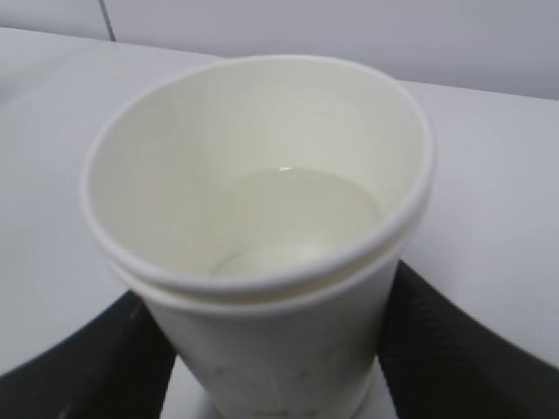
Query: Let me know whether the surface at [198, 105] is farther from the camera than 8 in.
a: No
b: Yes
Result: a
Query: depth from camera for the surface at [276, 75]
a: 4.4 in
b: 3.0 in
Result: a
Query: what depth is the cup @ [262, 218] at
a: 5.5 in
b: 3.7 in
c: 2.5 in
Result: a
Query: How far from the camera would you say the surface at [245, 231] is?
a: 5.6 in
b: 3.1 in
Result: a
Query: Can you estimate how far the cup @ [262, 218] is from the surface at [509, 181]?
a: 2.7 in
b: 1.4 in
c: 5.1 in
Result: c
